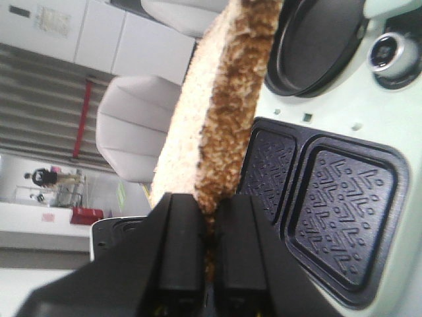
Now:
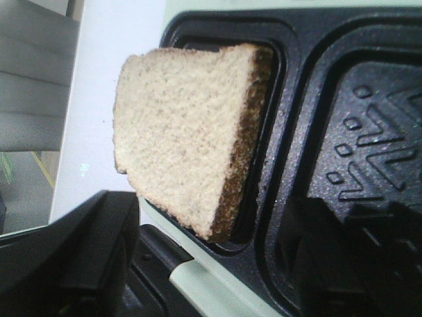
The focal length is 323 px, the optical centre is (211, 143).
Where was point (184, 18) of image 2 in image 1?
[258, 117]
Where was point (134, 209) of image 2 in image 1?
on the gripper
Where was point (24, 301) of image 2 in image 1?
on the gripper
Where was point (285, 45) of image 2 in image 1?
[297, 139]
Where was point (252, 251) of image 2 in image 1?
[278, 231]
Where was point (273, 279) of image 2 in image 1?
[286, 243]
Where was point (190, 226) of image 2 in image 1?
hidden
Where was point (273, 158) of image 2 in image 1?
[290, 188]
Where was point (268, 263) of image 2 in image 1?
[284, 236]
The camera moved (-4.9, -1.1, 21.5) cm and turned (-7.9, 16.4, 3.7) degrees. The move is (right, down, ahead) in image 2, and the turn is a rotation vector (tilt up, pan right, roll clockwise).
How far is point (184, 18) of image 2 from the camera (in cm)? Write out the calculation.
Match in image 1: (258, 117)
Lens distortion: small
Corrected for the turn = (258, 117) rotated by (7.9, -16.4, -3.7) degrees = (162, 71)
Shift in y = 71 - 18 = 53 px
Pixels from centre = 71 - 143 = -72 px
Depth = (focal length * move down - pixels from centre * move ahead) / shift = (323 * (-1.1) - (-72) * 21.5) / 53 = (-355.3 - (-1548)) / 53 = 1192.7 / 53 = 22.5 cm
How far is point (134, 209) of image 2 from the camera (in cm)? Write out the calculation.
Match in image 1: it moves with the camera, so can't triangulate
Depth ~ 10.8 cm
